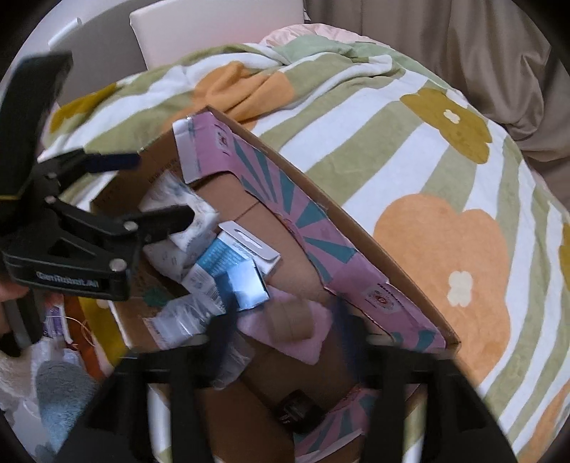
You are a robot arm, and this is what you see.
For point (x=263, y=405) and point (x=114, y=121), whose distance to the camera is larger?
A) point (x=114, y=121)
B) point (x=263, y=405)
A)

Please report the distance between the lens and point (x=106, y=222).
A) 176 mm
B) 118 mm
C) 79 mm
C)

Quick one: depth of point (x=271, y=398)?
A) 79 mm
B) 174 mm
B)

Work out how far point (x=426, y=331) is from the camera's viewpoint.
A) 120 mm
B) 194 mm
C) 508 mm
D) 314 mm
A)

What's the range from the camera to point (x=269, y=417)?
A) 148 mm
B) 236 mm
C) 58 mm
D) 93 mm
A)

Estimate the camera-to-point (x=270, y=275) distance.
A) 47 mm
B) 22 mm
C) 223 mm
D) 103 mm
C)

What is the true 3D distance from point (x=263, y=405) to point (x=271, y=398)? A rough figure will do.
13 mm

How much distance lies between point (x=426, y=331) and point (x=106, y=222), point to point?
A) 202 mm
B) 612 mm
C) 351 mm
A)

